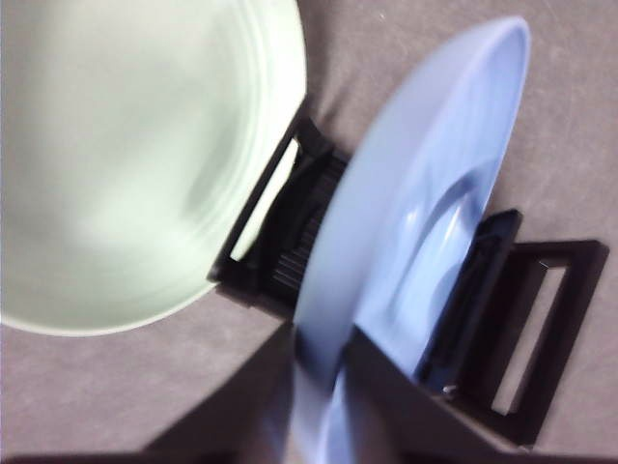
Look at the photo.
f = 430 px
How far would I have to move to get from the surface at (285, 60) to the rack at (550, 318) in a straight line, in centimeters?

20.2cm

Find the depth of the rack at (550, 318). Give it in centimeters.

24.3cm

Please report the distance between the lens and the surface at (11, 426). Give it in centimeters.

23.4cm

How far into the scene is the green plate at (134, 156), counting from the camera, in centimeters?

21.0cm

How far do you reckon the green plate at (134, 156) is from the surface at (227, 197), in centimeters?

5.6cm

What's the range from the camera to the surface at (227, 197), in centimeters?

24.9cm

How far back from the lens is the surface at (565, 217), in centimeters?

31.9cm

